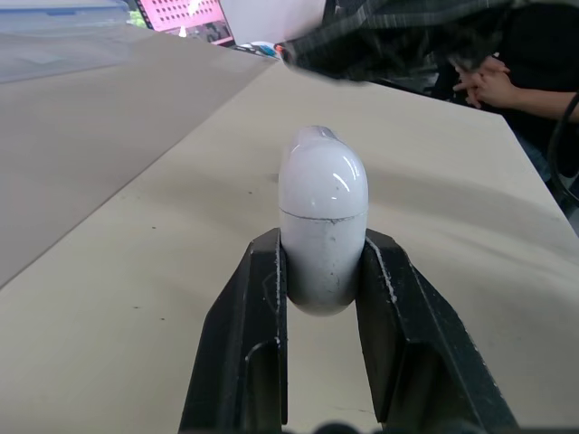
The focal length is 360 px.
Question: From this vantage point, how far off is pixel [240, 108], in cm? Number only.
Answer: 41.8

Question: is pixel [522, 287] closer than 10 cm to the camera
True or false?
Answer: False.

Question: Tell me the distance between the camera and pixel [389, 325]. Measure in cm. Number only.
Answer: 6.4

Question: If I'm looking through this camera, how far away is pixel [170, 17], in cm? Number only.
Answer: 85.3

Question: How far does the camera sit from pixel [281, 274], in cm? Number only.
Answer: 7.2

